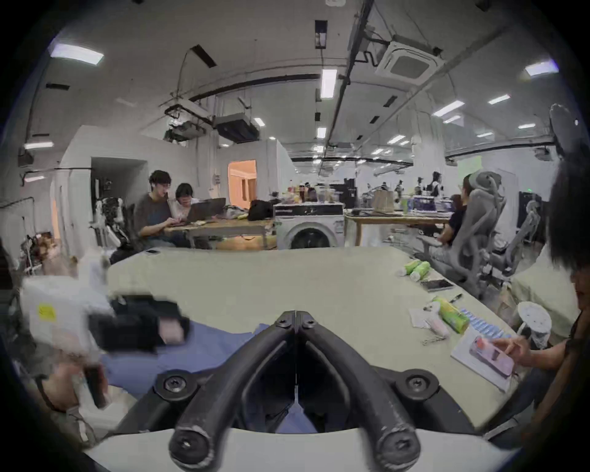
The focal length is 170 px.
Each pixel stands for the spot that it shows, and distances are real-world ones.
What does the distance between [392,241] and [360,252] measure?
101.96 inches

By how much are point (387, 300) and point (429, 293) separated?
0.622ft

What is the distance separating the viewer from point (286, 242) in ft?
4.885

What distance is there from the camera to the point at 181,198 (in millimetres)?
1618

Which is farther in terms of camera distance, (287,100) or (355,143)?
(355,143)

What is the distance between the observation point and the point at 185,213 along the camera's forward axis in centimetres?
171.7

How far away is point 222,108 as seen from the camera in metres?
4.955

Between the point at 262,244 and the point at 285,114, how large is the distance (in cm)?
753.9

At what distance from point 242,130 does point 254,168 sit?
5.131ft

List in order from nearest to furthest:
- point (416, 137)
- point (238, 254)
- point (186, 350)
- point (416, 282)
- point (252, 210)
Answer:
point (186, 350)
point (416, 282)
point (238, 254)
point (252, 210)
point (416, 137)

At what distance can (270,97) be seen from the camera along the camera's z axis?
17.991 feet

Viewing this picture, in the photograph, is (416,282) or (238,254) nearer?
(416,282)

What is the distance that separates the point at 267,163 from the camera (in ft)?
19.442

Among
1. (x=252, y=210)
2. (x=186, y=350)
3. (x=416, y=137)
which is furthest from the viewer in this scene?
(x=416, y=137)

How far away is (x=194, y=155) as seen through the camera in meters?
5.242

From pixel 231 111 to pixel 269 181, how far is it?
3.531m

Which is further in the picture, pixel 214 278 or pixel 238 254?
pixel 238 254

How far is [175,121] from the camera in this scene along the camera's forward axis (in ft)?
12.719

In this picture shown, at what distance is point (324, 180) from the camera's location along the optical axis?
7.972 metres

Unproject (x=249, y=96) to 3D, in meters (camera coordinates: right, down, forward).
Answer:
(-1.749, -5.425, 5.203)

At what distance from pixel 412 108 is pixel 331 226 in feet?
22.150

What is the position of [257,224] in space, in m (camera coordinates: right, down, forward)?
(-0.283, -0.088, 1.285)

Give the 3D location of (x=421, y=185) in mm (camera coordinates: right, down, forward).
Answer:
(3659, -1464, 4050)
